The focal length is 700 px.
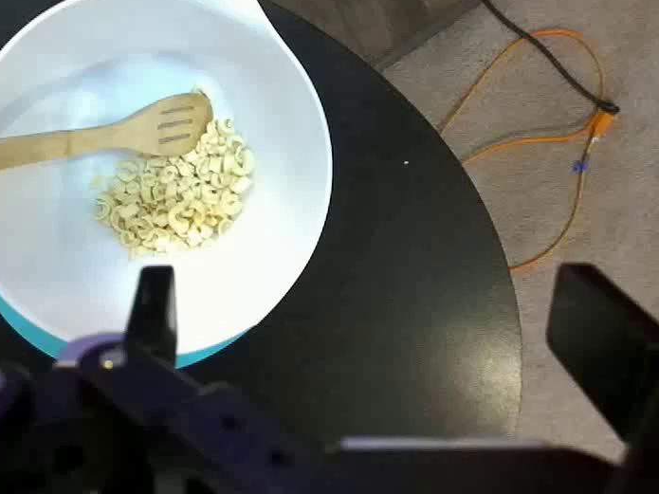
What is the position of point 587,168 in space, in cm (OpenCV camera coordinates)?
(55.8, -17.4, 161.2)

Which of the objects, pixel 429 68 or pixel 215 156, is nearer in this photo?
pixel 215 156

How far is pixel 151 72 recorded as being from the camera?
0.621 meters

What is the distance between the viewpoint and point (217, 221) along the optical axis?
2.101 ft

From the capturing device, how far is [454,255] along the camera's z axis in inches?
30.67

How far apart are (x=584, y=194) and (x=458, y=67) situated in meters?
0.427

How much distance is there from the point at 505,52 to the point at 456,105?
0.463 ft

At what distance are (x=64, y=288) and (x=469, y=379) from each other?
0.493 m

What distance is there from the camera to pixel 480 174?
1.564 meters

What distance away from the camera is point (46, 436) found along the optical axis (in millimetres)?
107

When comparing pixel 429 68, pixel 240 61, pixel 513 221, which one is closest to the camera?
pixel 240 61

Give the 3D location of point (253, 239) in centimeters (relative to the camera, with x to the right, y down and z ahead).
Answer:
(-6.9, -0.7, 62.4)

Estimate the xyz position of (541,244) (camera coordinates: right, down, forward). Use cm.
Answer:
(47.6, -0.8, 166.2)

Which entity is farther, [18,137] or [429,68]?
[429,68]

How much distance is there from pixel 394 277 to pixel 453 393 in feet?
0.582

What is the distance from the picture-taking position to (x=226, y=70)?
0.603 metres

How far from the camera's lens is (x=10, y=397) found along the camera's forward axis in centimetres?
10.0

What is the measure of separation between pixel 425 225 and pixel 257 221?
20.9 centimetres

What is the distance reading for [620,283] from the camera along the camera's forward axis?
1.749 m

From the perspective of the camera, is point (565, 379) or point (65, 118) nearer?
point (65, 118)

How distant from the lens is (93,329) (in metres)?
0.555

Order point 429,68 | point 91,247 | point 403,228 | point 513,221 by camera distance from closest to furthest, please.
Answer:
point 91,247 < point 403,228 < point 429,68 < point 513,221

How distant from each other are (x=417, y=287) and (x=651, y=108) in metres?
1.056
